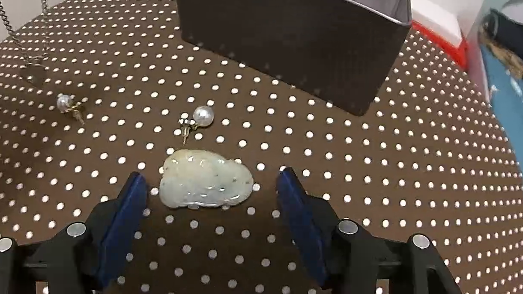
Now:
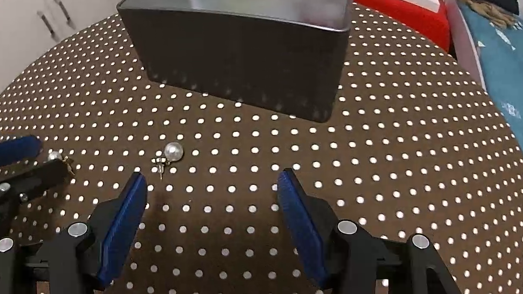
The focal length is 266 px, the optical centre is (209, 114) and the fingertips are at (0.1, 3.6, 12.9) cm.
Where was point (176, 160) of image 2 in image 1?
[204, 126]
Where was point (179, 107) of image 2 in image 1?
[212, 72]
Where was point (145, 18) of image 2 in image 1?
out of view
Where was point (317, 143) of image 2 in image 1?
[351, 136]
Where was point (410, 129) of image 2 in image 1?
[435, 143]
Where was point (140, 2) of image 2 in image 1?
out of view
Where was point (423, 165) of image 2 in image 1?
[443, 181]
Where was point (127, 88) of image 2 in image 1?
[156, 44]
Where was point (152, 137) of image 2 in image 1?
[179, 98]
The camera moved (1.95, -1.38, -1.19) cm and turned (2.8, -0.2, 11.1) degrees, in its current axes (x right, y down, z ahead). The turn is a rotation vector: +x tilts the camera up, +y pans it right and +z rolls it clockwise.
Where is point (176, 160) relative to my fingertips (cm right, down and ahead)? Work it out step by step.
In image 1: (204, 126)
Lens distortion: small
Without the rotation = (204, 126) rotated by (-2.8, 0.2, -11.1) degrees = (209, 140)
Parallax in x = 209 - 176 = 33 px
Pixels from centre = 209 - 209 = 0 px
Depth = (focal length × move right - pixels from centre × move ahead) / parallax = (266 × 1.95 - 0 × (-1.19)) / 33 = (518.7 - 0) / 33 = 518.7 / 33 = 15.7 cm
Right of the camera = (x - centre x) × depth / focal length = (176 - 209) × 15.7 / 266 = -1.9 cm
Down from the camera = (y - centre y) × depth / focal length = (160 - 114) × 15.7 / 266 = 2.7 cm
From the fingertips = (right, down, depth) - fingertips = (-1.9, 2.7, 15.7) - (0.1, 3.6, 12.9) = (-2.0, -0.9, 2.8) cm
If I closed now, would that point be between the fingertips? no
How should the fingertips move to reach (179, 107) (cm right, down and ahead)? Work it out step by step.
In image 1: (212, 72)
Lens distortion: small
Without the rotation = (212, 72) rotated by (-2.8, 0.2, -11.1) degrees = (206, 85)
Parallax in x = 206 - 179 = 27 px
Pixels from centre = 206 - 209 = -3 px
Depth = (focal length × move right - pixels from centre × move ahead) / parallax = (266 × 1.95 - (-3) × (-1.19)) / 27 = (518.7 - 3.57) / 27 = 515.13 / 27 = 19.1 cm
Right of the camera = (x - centre x) × depth / focal length = (179 - 209) × 19.1 / 266 = -2.2 cm
Down from the camera = (y - centre y) × depth / focal length = (107 - 114) × 19.1 / 266 = -0.5 cm
From the fingertips = (right, down, depth) - fingertips = (-2.2, -0.5, 19.1) - (0.1, 3.6, 12.9) = (-2.3, -4.1, 6.2) cm
If I closed now, would that point be between the fingertips? no
